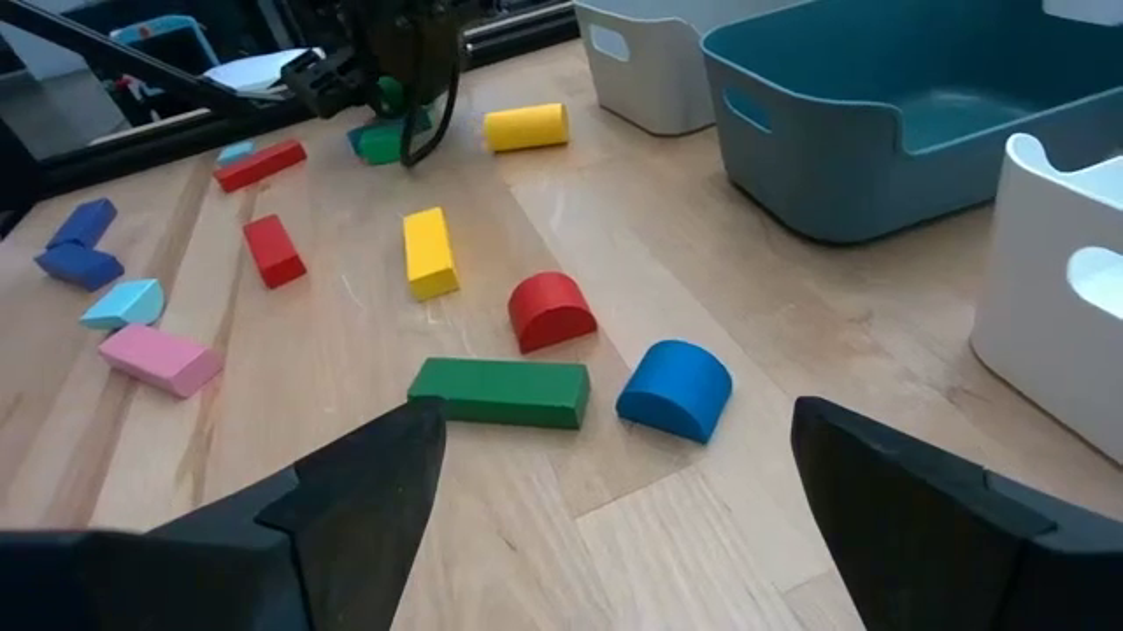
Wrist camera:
Prompt: For the blue half-round block, is its width over 1.4 cm?
Response: Yes

Prompt: Estimate the camera's range to the green bar. Report lengths in cm. Just the number.
Response: 23.0

Prompt: In this image, is the green bar narrower than 6 cm?
Response: Yes

Prompt: How far off is the green bar at (500, 389) from the blue half-round block at (676, 389) in cm? Just the number.
Response: 7.1

